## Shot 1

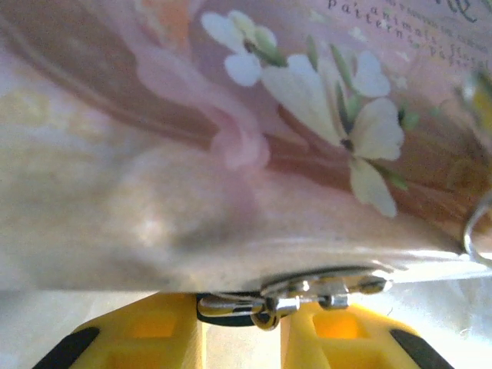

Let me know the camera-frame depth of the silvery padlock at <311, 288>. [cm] Depth: 5.7 cm.
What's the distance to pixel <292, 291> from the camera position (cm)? Close to 5.7 cm.
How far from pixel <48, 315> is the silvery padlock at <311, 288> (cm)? They're about 8.0 cm apart.
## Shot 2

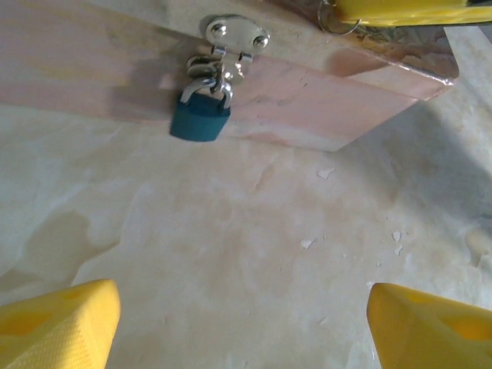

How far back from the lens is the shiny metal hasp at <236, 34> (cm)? Maybe 10.0 cm.
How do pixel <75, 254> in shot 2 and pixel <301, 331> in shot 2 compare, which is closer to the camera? pixel <75, 254> in shot 2
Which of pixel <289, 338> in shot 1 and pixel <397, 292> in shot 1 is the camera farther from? The farther one is pixel <397, 292> in shot 1.
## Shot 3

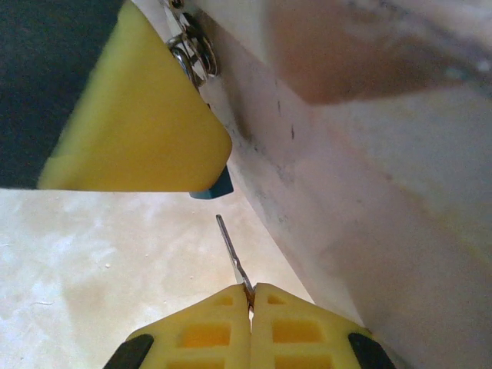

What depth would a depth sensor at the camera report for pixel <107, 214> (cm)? It's roughly 17.8 cm from the lens.
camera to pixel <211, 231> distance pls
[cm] About 15.6 cm from the camera.
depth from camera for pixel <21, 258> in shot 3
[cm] It's 17.7 cm away.
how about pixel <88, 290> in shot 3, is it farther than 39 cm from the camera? No.
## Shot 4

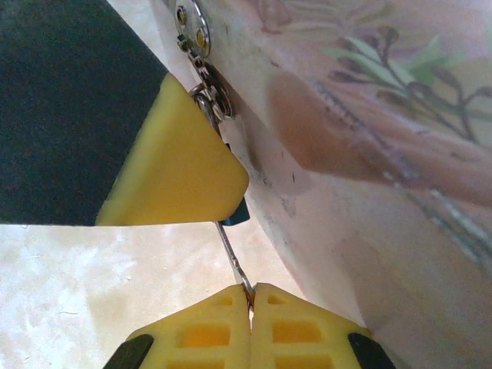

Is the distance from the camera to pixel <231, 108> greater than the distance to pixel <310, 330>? Yes.
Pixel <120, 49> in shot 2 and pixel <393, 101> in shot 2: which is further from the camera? Pixel <393, 101> in shot 2 is farther.
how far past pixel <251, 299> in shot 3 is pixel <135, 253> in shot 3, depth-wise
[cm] Approximately 7.8 cm.
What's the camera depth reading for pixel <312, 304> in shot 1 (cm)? 7.3 cm.
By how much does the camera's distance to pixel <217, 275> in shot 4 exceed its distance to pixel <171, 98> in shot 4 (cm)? Close to 9.4 cm.
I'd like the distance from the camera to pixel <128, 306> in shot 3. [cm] Looks like 14.6 cm.
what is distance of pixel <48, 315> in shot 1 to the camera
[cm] Looks like 8.9 cm.
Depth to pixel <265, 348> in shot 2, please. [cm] Pixel <265, 348> in shot 2 sits about 14.9 cm away.
